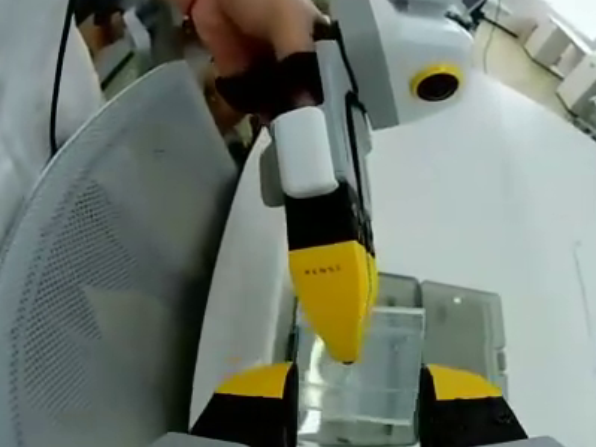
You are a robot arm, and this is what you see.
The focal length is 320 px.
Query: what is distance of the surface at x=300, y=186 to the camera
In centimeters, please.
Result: 10.7 centimeters
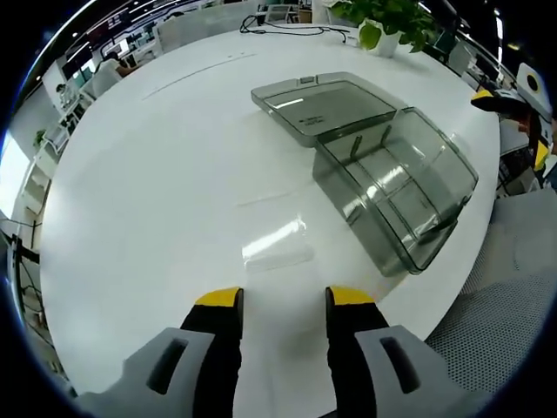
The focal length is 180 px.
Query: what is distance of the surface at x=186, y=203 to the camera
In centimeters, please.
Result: 15.2 centimeters
